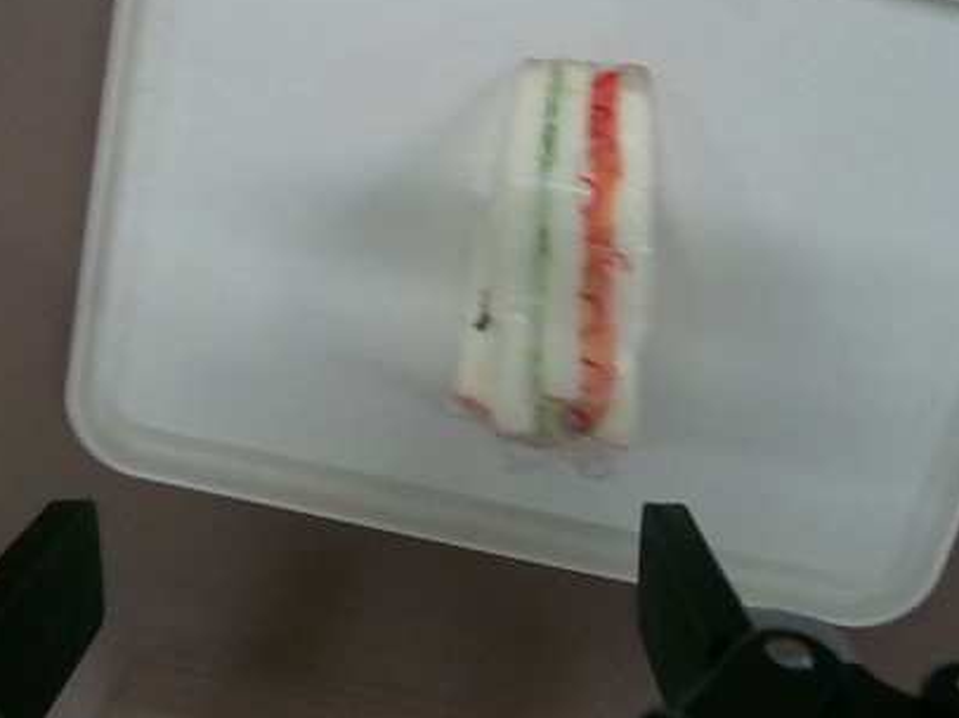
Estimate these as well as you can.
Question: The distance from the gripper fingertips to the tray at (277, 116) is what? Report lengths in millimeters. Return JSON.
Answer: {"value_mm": 225}

